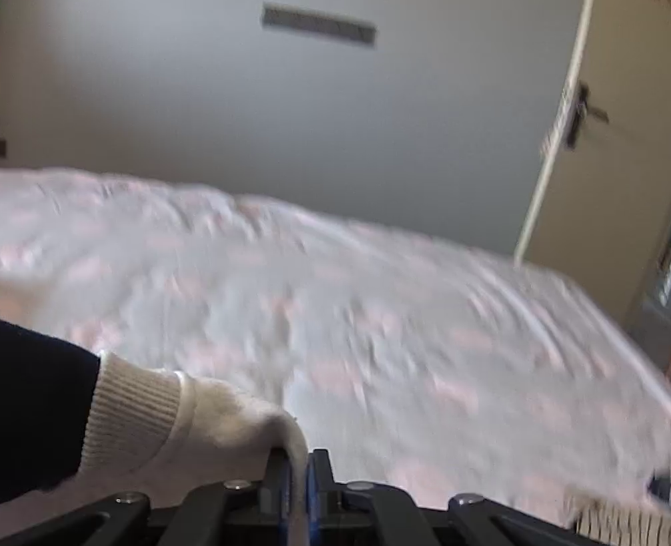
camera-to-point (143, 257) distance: 0.80 meters.
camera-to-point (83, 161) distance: 1.93 meters.
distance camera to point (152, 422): 0.13 meters.
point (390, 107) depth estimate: 1.90 meters.
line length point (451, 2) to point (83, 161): 1.65 meters.
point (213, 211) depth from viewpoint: 1.11 meters.
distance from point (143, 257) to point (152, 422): 0.73 meters.
